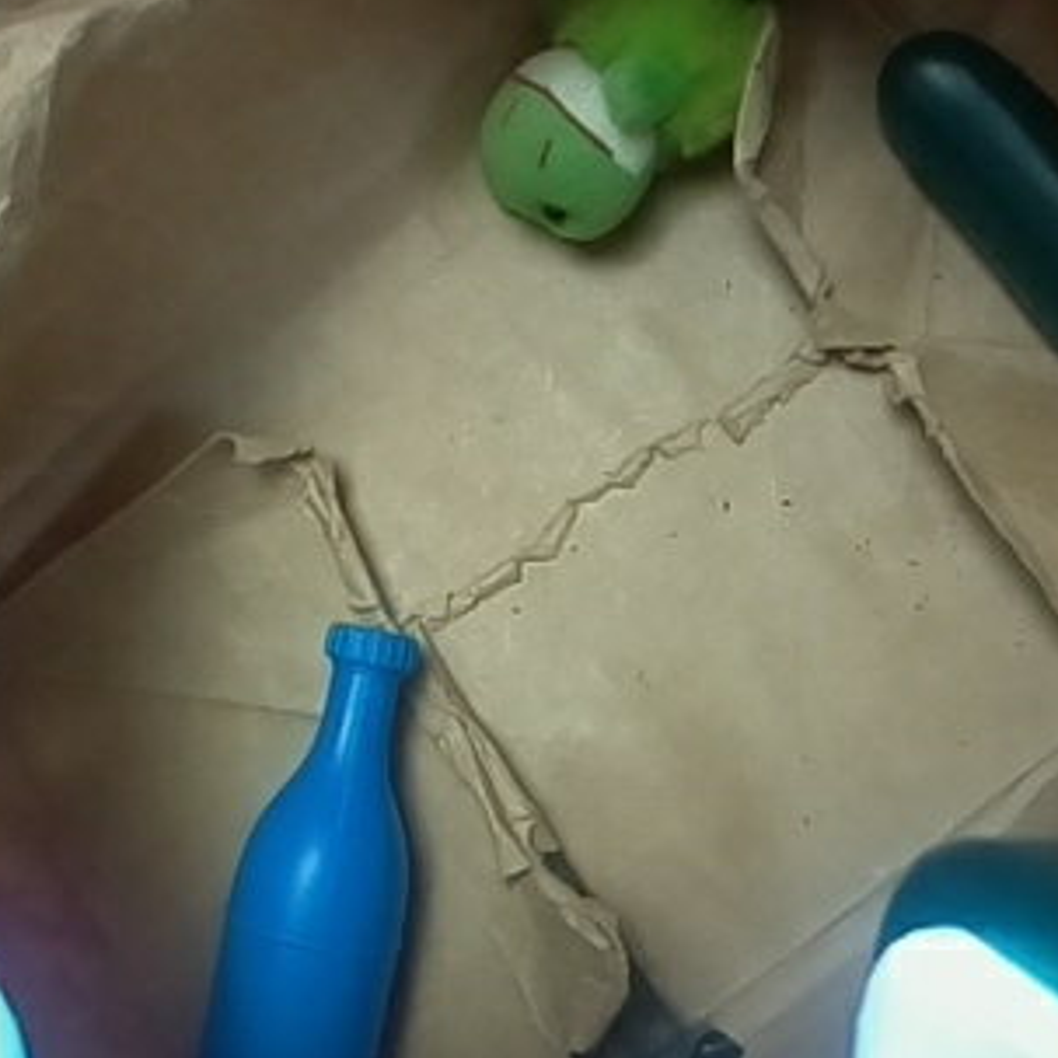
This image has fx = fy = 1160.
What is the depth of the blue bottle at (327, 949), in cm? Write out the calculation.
Real size ≈ 3.3 cm
Endpoints: (224, 929), (403, 964)
Size in pixels = sqrt((403 - 224)^2 + (964 - 929)^2) = 182 px
Depth = focal length * real size / size in pixels = 1160 * 3.3 / 182 = 21.0 cm
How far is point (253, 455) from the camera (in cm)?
22.8
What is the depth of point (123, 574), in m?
0.242
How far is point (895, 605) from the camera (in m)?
0.219
